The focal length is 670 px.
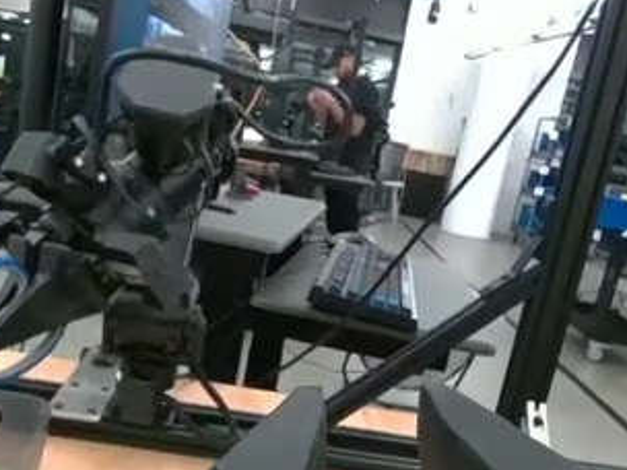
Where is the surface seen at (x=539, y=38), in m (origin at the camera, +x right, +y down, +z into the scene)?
(1.718, -1.489, 5.229)

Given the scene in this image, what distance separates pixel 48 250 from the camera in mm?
434

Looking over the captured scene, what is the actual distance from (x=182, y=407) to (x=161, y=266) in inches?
9.75

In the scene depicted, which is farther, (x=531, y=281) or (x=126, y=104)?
(x=531, y=281)

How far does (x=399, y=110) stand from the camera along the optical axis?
553.0 centimetres

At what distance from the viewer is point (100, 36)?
92.9 centimetres

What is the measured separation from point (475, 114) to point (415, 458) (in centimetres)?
518.0

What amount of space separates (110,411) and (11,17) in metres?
5.31

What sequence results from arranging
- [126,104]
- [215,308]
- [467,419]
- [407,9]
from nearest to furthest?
[467,419]
[126,104]
[215,308]
[407,9]

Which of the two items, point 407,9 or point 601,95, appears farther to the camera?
point 407,9

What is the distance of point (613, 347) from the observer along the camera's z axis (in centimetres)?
406.8

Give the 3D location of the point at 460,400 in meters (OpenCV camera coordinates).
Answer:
(0.022, 0.024, 0.097)

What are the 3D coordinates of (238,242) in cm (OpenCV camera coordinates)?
(-10.9, 1.2, 96.5)

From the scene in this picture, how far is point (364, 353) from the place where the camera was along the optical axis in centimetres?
91.1

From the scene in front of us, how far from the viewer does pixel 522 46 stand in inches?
210.85

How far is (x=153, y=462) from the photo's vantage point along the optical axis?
583 mm

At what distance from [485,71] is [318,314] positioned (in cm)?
496.6

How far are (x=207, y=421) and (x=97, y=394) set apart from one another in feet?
0.36

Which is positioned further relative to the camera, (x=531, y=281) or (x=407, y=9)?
(x=407, y=9)

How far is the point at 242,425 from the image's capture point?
0.64 metres

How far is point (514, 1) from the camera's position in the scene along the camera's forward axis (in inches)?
205.08

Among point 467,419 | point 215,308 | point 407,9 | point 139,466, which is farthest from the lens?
point 407,9

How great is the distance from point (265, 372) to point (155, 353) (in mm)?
415
